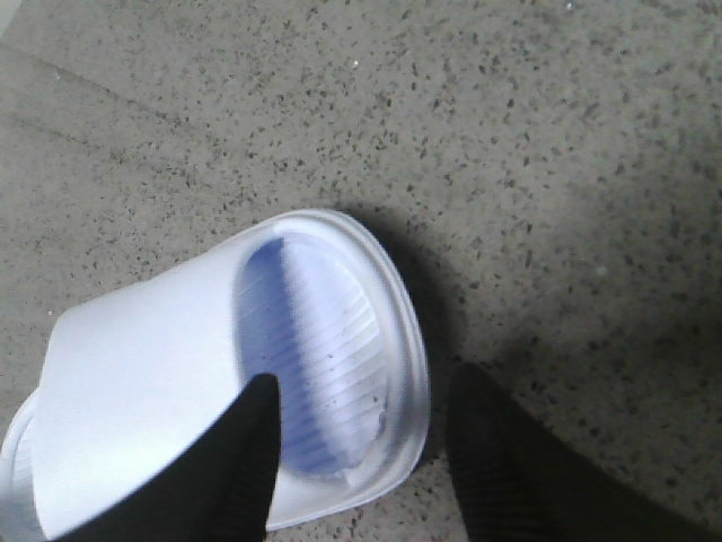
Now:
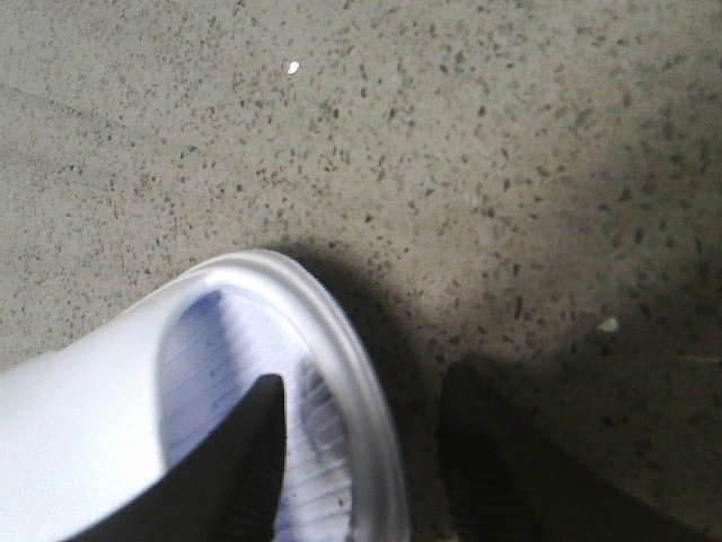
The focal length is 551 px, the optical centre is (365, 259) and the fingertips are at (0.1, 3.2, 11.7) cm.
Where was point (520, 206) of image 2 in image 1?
[536, 178]
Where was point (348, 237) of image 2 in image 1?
[391, 203]
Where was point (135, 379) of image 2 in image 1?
[218, 298]
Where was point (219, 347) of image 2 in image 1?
[278, 287]
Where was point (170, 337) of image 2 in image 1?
[243, 272]
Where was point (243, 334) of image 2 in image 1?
[300, 276]
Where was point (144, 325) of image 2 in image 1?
[222, 261]
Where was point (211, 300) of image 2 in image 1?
[278, 244]
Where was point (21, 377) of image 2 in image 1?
[118, 298]
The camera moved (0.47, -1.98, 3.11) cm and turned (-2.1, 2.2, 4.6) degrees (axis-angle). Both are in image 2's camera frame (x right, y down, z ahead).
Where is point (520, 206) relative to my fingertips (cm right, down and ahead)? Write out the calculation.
Same point in image 1: (536, 178)
Lens distortion: small
With the camera's turn undone = (536, 178) rotated by (2.1, -2.2, -4.6) degrees = (506, 146)
Disparity in y = 146 - 206 = -60 px
Pixels from centre = 146 - 259 = -113 px
Depth = (focal length * move down - pixels from centre * move ahead) / disparity = (551 * (-1.98) - (-113) * 3.11) / (-60) = (-1090.98 - (-351.43)) / (-60) = -739.55 / (-60) = 12.3 cm
Right of the camera = (x - centre x) * depth / focal length = (520 - 365) * 12.3 / 551 = 3.5 cm
Down from the camera = (y - centre y) * depth / focal length = (206 - 259) * 12.3 / 551 = -1.2 cm
Offset = (right, down, depth) - fingertips = (3.5, -1.2, 12.3) - (0.1, 3.2, 11.7) = (3.4, -4.4, 0.6) cm
Between the fingers? no
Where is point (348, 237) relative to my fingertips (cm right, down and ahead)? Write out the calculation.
Same point in image 1: (391, 203)
Lens distortion: small
With the camera's turn undone = (391, 203) rotated by (2.1, -2.2, -4.6) degrees = (365, 182)
Disparity in y = 182 - 237 = -55 px
Pixels from centre = 182 - 259 = -77 px
Depth = (focal length * move down - pixels from centre * move ahead) / disparity = (551 * (-1.98) - (-77) * 3.11) / (-55) = (-1090.98 - (-239.47)) / (-55) = -851.51 / (-55) = 15.5 cm
Right of the camera = (x - centre x) * depth / focal length = (348 - 365) * 15.5 / 551 = -0.5 cm
Down from the camera = (y - centre y) * depth / focal length = (237 - 259) * 15.5 / 551 = -0.6 cm
Offset = (right, down, depth) - fingertips = (-0.5, -0.6, 15.5) - (0.1, 3.2, 11.7) = (-0.6, -3.8, 3.8) cm
Between the fingers? no
